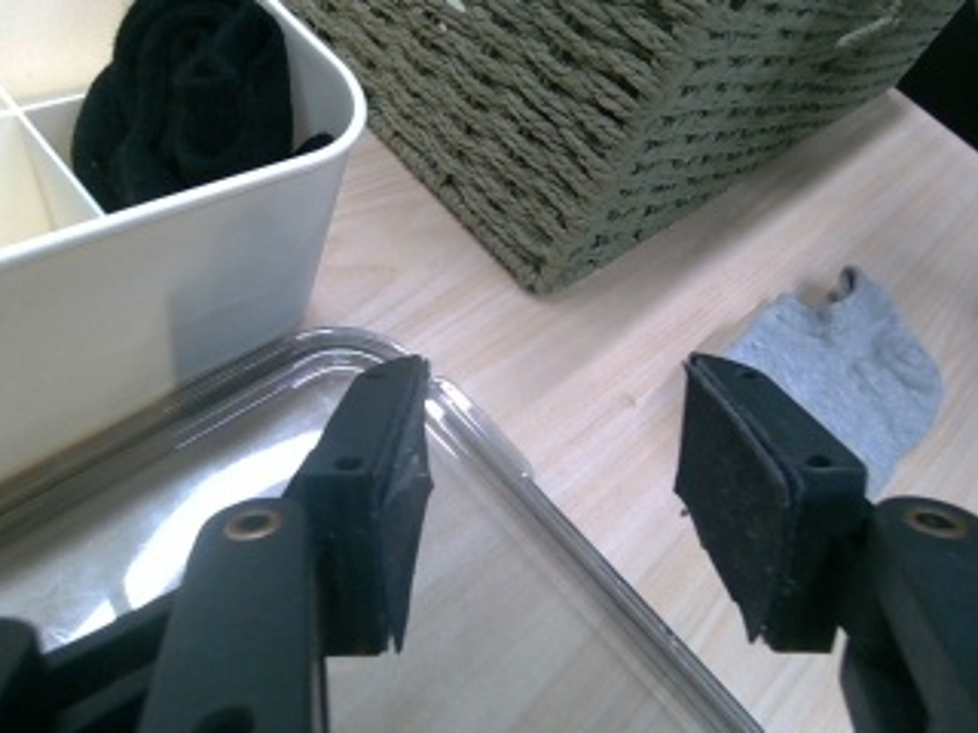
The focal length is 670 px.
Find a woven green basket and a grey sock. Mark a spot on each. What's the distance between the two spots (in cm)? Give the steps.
Woven green basket: pixel (576, 114), depth ≈ 19.7 cm
Grey sock: pixel (841, 355), depth ≈ 27.2 cm
Gap across the image ≈ 13.8 cm
Depth gap = 27.2 − 19.7 = 7.5 cm
Total distance = √(gap across the image² + depth gap²) = √(13.8² + 7.5²) = 15.7 cm
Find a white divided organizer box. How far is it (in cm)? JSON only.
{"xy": [41, 309], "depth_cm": 12.0}
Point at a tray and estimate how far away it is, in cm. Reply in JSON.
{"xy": [542, 652], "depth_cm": 17.6}
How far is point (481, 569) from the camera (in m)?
0.183
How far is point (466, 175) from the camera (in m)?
0.240
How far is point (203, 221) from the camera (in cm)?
13.1
